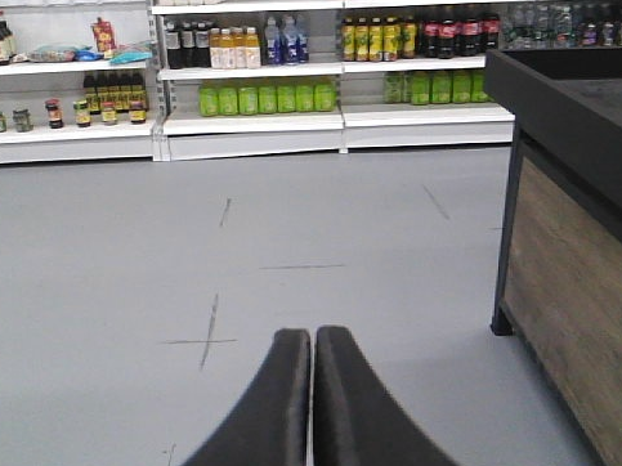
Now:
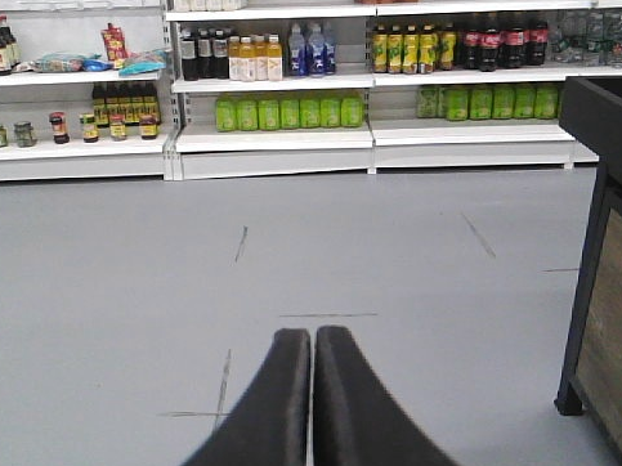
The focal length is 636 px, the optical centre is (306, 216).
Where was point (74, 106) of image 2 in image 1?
[67, 94]
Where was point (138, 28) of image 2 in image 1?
[126, 22]
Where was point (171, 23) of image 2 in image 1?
[157, 17]
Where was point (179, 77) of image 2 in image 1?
[165, 66]
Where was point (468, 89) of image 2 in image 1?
[429, 75]
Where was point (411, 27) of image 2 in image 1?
[376, 19]
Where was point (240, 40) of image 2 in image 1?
[220, 32]
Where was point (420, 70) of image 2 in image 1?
[385, 58]
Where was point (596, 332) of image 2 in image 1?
[515, 258]
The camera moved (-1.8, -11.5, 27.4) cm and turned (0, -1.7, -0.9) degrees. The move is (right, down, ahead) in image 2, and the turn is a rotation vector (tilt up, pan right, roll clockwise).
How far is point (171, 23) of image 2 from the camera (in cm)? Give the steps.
Match in image 1: (157, 17)
Lens distortion: small
Without the rotation = (157, 17) rotated by (0, 1.7, 0.9) degrees = (180, 16)
Shift in x = 180 − 171 = 9 px, too small to triangulate
Estimated depth ≈ 294.7 cm
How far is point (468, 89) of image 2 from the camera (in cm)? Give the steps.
Match in image 1: (429, 75)
Lens distortion: small
Without the rotation = (429, 75) rotated by (0, 1.7, 0.9) degrees = (451, 76)
Shift in x = 451 − 468 = -17 px
Pixels from centre = 451 − 306 = 145 px
Depth = (focal length × move right − pixels from centre × move ahead) / shift = (636 × (-1.8) − 145 × 27.4) / (-17) = (-1144.8 − 3973) / (-17) = -5117.8 / (-17) = 301.0 cm
